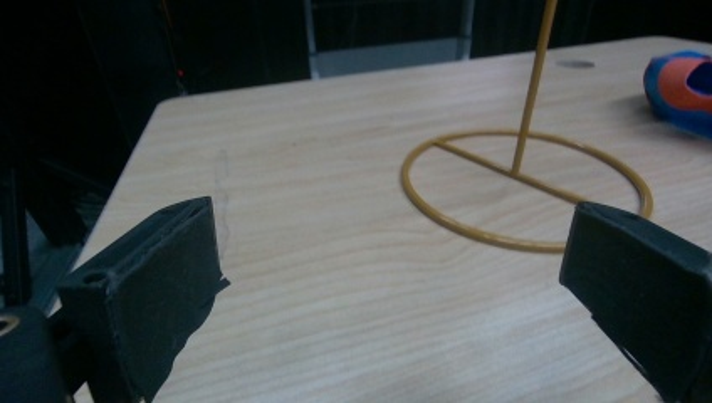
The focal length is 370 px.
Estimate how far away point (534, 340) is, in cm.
15.2
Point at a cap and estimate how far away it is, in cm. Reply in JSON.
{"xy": [684, 93], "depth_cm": 29.1}
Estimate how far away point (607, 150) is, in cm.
28.8
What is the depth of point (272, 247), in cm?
21.2
